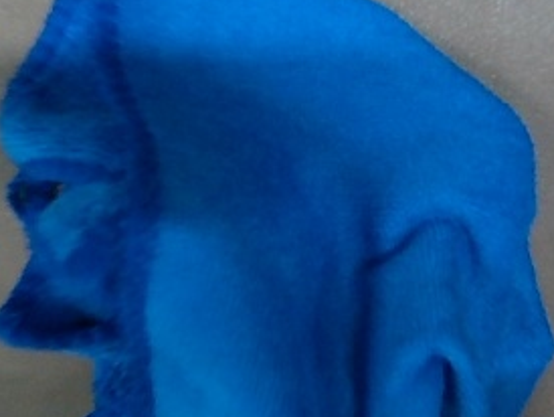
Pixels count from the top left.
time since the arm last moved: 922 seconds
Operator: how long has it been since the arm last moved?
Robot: it's been 922 seconds since the arm last moved.
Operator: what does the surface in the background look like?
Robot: it's a plain greyish surface.
Operator: How far does the spot at pixel (368, 219) lie from the point of view of this shot? Roughly is fine. Answer in a sentence.
Robot: The depth of the spot at pixel (368, 219) is 16 centimeters.
Operator: Estimate depth: the spot @ (294, 254). Roughly is fine. Answer in a sentence.
Robot: The spot @ (294, 254) lies at roughly 16 centimeters from the camera.
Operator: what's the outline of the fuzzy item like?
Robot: it's irregular, with wavy, folded edges on the left and a rounded corner at the upper right.
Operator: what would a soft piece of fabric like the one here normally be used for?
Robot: it's normally used for wiping or drying things.
Operator: Between the spot at pixel (114, 120) and the spot @ (294, 254), how far is it? Roughly is fine. Answer in a sentence.
Robot: The actual distance between the spot @ (294, 254) and the spot at pixel (114, 120) is close to 5 centimeters.
Operator: How far are the spot at pixel (239, 241) and the spot at pixel (152, 284) from each other? Roughly is fine. Answer in a sentence.
Robot: The actual distance between the spot at pixel (239, 241) and the spot at pixel (152, 284) is close to 2 centimeters.
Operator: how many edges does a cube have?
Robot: twelve edges
